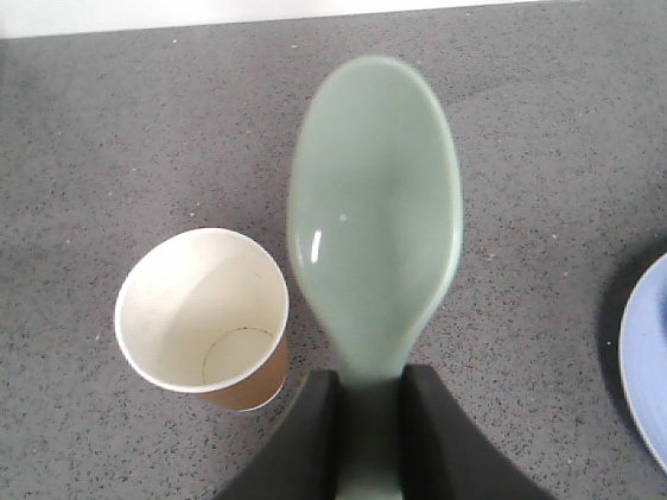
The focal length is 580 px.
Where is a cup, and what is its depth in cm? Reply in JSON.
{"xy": [202, 305], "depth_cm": 37.9}
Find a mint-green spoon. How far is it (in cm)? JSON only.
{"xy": [375, 192], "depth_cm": 12.3}
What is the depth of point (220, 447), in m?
0.395
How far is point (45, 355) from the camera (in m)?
0.422
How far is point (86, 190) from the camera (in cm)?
48.3
